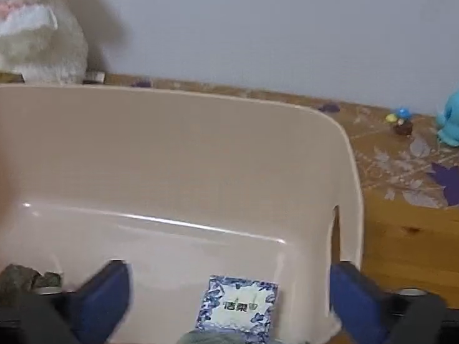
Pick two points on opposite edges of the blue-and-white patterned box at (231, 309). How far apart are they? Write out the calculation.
True size ≈ 4.5 cm
Edges: (201, 303), (271, 317)
Size in pixels = √((271 − 201)² + (317 − 303)²) = 71 px
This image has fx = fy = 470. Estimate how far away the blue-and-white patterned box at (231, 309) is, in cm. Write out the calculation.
Depth = focal length × true size / size in pixels = 470 × 4.5 / 71 = 29.8 cm
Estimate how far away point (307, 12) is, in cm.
53.3
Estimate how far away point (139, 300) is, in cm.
31.0
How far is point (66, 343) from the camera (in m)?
0.073
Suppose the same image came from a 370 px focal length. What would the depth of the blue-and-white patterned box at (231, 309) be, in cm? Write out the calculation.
Depth = focal length × true size / size in pixels = 370 × 4.5 / 71 = 23.5 cm
